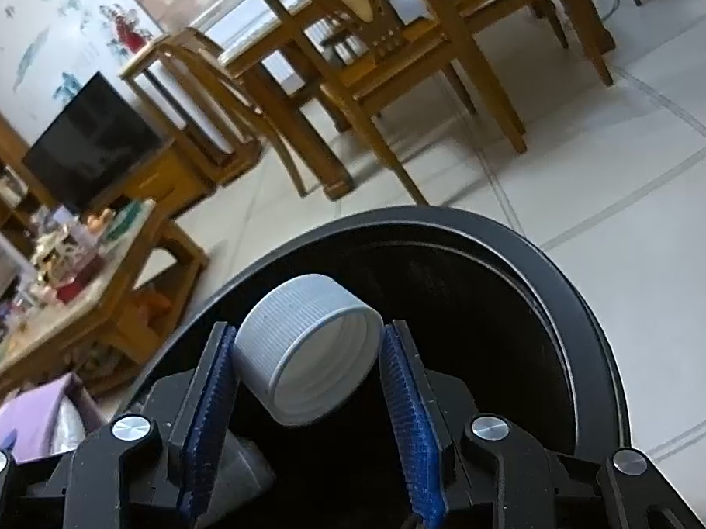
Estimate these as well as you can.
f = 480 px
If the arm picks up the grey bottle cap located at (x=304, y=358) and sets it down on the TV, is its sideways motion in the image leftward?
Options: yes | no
yes
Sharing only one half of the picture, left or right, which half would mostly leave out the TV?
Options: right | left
right
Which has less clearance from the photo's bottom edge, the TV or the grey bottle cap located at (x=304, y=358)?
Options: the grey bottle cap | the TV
the grey bottle cap
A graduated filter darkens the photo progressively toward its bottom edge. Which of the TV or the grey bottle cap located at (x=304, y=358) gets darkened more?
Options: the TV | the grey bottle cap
the grey bottle cap
